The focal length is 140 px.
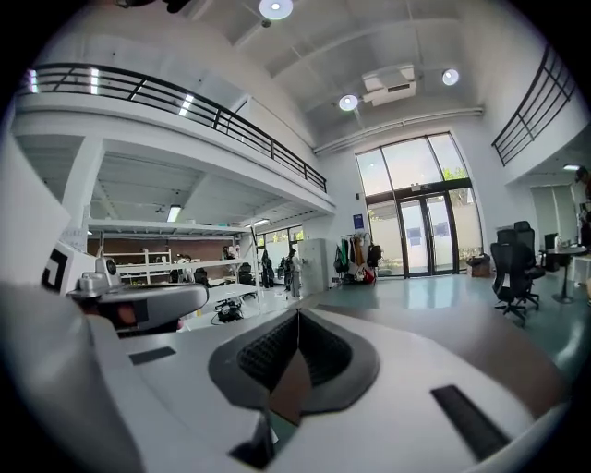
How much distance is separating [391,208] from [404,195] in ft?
1.90

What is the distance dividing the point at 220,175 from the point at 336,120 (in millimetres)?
4700

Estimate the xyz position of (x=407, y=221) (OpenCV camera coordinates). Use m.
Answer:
(3.265, -0.565, 3.580)

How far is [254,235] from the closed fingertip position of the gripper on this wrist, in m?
1.97

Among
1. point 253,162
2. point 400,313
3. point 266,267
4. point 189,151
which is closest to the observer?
point 400,313

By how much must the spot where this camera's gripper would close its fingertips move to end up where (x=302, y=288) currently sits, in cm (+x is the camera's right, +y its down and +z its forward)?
(11.5, 167.6, 468.6)

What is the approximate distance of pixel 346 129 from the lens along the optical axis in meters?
4.05

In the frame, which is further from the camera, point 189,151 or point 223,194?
point 223,194

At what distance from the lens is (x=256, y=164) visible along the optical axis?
6.782 feet

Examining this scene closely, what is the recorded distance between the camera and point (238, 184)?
100.19 inches

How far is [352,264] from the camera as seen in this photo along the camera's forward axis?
4135mm

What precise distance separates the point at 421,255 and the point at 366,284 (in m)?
1.90

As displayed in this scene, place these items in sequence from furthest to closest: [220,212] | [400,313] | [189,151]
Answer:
[220,212] → [189,151] → [400,313]

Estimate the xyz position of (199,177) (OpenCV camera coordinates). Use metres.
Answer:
(-1.697, -1.051, 1.950)

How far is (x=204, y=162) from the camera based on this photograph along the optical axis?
4.680 ft

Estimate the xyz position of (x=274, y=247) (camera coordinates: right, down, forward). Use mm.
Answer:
(-1124, 331, 6299)

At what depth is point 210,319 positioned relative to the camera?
1581 millimetres

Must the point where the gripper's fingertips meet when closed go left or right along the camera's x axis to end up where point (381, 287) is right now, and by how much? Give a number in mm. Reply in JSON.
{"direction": "right", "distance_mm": 2197}

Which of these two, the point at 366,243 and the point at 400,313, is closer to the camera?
the point at 400,313

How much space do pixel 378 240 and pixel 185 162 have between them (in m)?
4.90

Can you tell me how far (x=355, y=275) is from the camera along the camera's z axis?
3928mm

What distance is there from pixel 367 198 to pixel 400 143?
2280 mm

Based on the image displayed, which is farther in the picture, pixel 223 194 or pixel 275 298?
pixel 275 298

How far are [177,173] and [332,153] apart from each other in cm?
481.2

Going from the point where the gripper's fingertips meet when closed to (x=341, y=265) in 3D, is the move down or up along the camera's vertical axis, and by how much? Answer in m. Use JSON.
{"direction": "down", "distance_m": 0.750}

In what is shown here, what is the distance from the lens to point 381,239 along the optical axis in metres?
4.02

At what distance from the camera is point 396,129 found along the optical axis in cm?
329.4
